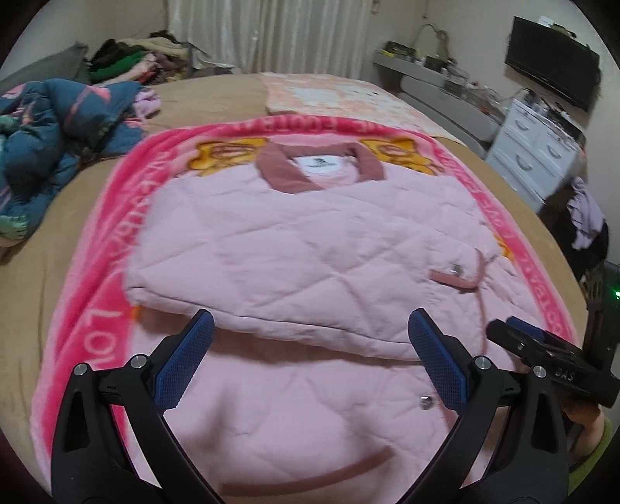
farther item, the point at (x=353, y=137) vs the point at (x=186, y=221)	point at (x=353, y=137)
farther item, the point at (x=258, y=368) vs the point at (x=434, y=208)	point at (x=434, y=208)
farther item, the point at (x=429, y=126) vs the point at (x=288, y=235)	point at (x=429, y=126)
